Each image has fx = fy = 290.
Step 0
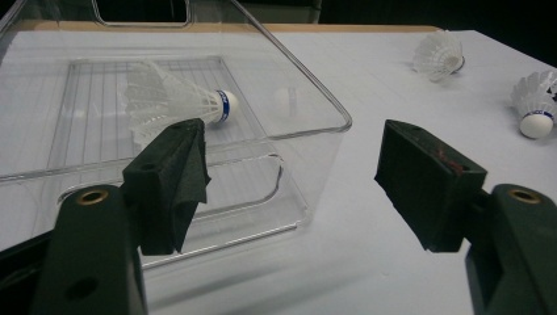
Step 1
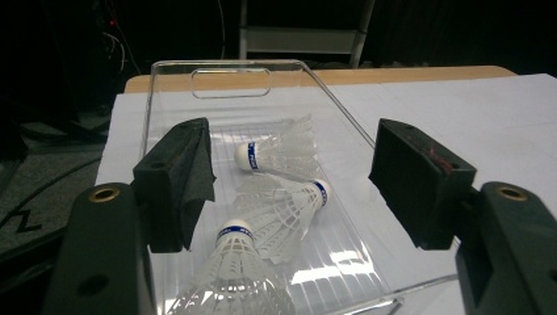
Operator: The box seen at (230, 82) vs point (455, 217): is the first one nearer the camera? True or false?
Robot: False.
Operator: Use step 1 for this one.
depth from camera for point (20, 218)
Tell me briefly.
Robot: Approximately 37.7 inches.
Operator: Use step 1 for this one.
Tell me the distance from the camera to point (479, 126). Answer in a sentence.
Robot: I'd say 15.9 inches.
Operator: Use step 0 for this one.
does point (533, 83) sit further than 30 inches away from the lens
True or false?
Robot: False.
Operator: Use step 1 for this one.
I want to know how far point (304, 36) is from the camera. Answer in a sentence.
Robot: Point (304, 36) sits about 66.0 inches away.
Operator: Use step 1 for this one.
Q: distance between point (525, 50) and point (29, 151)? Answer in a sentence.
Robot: They're about 79.4 inches apart.
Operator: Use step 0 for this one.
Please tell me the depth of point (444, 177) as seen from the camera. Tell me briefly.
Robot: Roughly 3.0 inches.
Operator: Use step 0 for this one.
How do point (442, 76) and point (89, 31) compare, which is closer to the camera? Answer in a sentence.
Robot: That would be point (89, 31).
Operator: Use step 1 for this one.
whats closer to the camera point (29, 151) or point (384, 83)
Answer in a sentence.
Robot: The nearer one is point (384, 83).
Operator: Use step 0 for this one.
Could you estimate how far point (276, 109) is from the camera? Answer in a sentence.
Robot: The depth is 8.6 inches.
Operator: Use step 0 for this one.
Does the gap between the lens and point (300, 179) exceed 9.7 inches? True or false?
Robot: False.
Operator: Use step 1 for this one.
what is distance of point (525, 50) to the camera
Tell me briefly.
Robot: Maybe 41.6 inches.
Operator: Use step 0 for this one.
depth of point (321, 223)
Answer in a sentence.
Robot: It's about 7.3 inches away.
